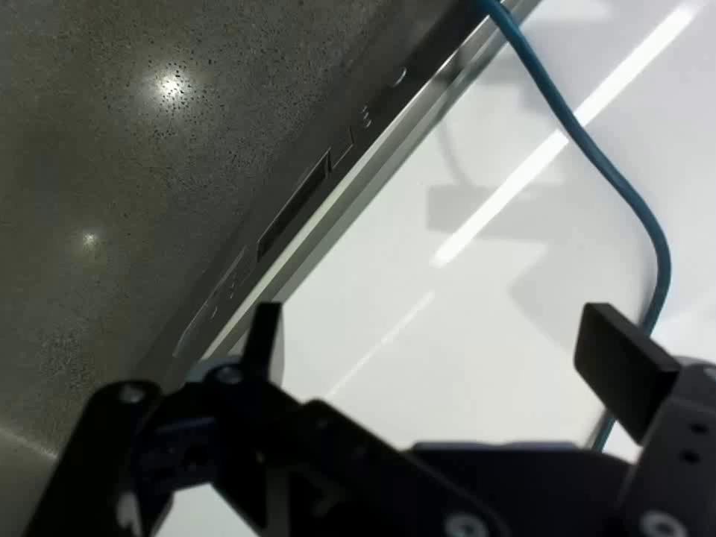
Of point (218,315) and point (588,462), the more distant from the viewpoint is point (218,315).
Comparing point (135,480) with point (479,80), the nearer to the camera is point (135,480).
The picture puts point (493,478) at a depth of 9cm.
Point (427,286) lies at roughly 43cm from the camera.
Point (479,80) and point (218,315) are 33cm apart.
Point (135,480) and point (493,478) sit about 6cm from each other.
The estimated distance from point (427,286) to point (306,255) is 11cm.
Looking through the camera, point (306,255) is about 47cm away.
